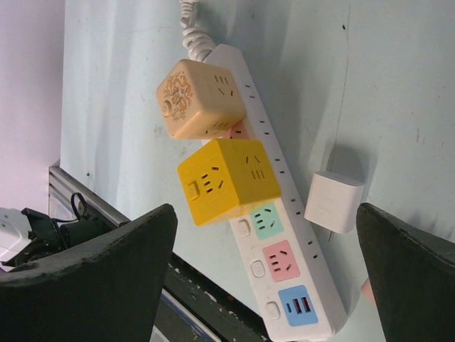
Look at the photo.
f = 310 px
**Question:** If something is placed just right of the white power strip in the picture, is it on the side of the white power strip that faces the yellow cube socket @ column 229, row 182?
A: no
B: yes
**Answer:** A: no

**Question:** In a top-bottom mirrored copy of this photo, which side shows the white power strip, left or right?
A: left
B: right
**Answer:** B: right

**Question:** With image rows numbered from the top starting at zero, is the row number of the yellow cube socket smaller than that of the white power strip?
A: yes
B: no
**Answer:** A: yes

